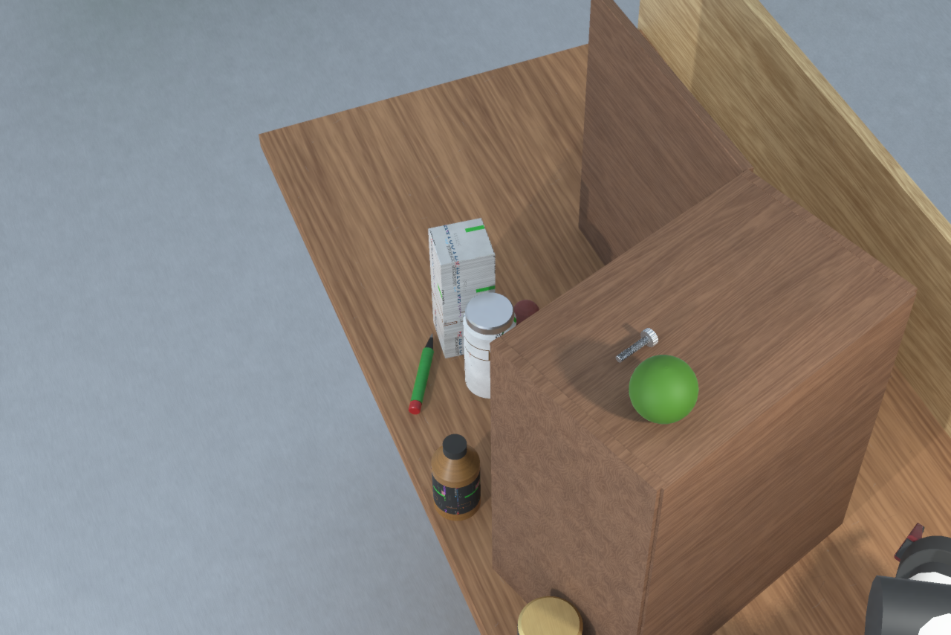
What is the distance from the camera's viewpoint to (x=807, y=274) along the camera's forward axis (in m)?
1.553

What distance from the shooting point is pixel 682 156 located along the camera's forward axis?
179.1 centimetres

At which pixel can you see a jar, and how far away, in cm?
(478, 333), 190.8 cm

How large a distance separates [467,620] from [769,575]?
3.091 ft

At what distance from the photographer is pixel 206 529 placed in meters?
2.754

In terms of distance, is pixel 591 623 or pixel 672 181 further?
pixel 672 181

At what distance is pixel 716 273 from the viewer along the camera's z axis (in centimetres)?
155.6

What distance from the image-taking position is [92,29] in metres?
3.724

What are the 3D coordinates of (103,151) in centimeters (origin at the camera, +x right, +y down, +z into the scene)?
(-86.7, -38.7, 343.0)

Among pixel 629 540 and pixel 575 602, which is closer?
pixel 629 540

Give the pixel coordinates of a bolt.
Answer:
(645, 340)

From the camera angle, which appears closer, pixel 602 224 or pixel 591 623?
pixel 591 623

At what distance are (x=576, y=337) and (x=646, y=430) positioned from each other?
5.21 inches

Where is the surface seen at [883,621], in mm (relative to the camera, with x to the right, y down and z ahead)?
(379, 282, 1367)

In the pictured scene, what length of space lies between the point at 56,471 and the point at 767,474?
171.3 centimetres

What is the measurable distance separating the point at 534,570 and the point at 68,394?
60.34 inches

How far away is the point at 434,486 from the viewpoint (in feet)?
6.079

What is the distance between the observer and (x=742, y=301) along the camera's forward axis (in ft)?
5.020

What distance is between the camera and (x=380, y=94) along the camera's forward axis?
3.545 metres
